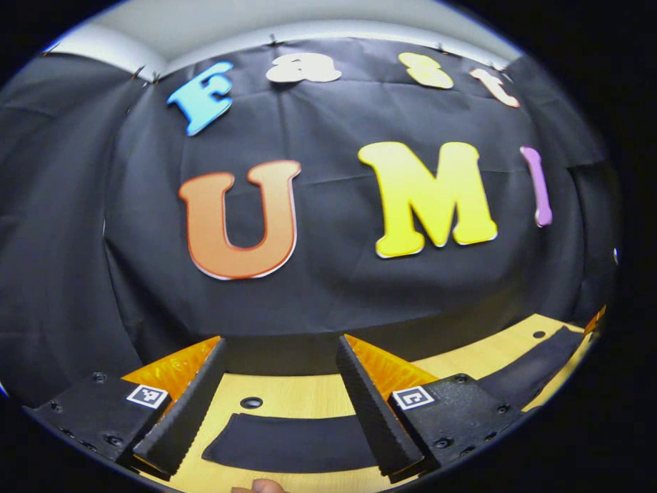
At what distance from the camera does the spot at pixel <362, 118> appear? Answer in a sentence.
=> It's about 0.522 m away.
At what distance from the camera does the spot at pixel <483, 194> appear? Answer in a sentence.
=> It's about 0.494 m away.
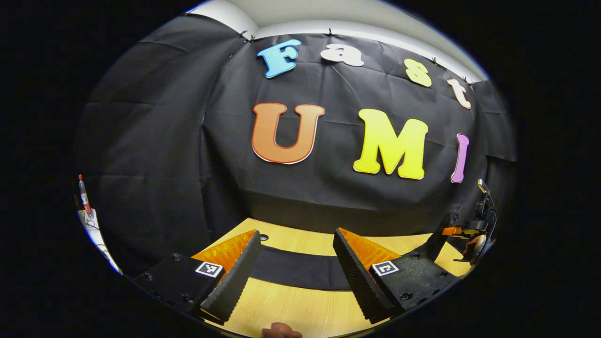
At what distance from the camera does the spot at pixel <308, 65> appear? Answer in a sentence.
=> It's about 0.584 m away.
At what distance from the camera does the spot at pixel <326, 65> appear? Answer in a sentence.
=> It's about 0.572 m away.
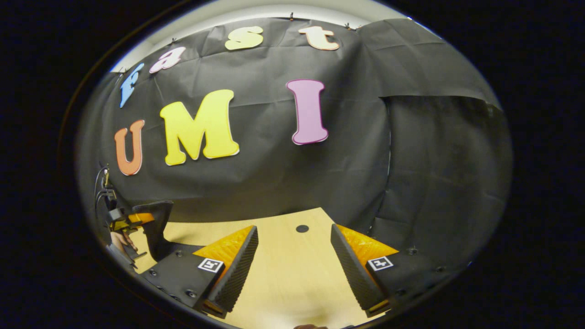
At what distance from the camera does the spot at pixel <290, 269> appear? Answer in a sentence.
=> It's about 0.372 m away.
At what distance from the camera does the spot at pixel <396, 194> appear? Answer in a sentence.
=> It's about 0.704 m away.
